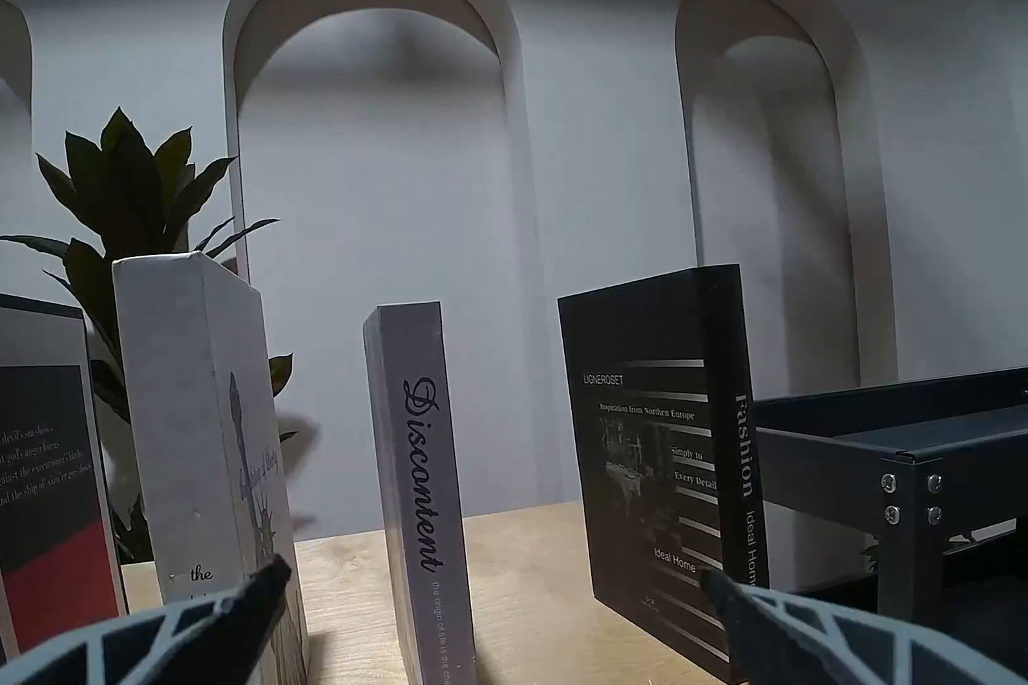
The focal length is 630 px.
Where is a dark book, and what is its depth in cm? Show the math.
Pixel: (657, 347)
Edge pixels: (648, 279), (688, 658)
Span in the image = √((688 - 648)² + (658 - 279)²) = 381 px
Physical span ≈ 24.7 cm
Depth = focal length · physical span / span in the image = 630 · 24.7 / 381 = 40.8 cm
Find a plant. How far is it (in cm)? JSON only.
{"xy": [135, 195], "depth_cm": 119.4}
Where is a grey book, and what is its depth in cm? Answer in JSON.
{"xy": [398, 333], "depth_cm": 29.6}
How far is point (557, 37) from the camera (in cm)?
170.8
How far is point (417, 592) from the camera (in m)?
0.310
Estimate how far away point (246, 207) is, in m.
1.704
